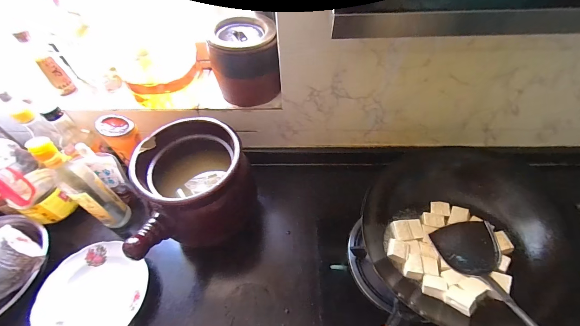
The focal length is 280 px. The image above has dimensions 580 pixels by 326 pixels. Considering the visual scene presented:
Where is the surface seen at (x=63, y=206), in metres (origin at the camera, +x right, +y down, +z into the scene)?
(-0.508, 0.097, 0.638)

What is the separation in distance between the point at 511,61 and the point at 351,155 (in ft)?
1.259

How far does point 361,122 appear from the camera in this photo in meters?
0.649

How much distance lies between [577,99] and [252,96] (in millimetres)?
696

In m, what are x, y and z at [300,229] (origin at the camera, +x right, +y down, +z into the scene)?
(0.025, 0.148, 0.639)

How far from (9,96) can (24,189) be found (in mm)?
238

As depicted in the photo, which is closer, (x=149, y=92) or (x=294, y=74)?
(x=294, y=74)

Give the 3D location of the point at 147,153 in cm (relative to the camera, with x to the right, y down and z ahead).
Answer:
(-26.2, -1.9, 52.1)

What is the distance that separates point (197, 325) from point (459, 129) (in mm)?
707

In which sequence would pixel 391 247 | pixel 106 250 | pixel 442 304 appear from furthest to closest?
1. pixel 106 250
2. pixel 391 247
3. pixel 442 304

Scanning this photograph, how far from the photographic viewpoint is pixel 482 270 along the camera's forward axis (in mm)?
482

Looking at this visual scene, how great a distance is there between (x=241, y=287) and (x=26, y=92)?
657mm

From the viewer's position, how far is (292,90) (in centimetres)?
58.1

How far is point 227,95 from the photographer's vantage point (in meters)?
0.622

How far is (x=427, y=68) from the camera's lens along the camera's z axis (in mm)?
536

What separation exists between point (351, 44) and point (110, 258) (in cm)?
63.7

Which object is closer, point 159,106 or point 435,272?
point 435,272

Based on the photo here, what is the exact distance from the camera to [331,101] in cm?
60.1

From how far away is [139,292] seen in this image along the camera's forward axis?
21.73 inches

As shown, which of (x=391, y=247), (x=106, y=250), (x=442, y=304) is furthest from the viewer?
(x=106, y=250)

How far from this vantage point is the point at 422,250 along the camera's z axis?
1.742ft

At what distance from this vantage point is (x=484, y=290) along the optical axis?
459 millimetres

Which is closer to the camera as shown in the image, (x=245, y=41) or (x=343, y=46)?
(x=343, y=46)
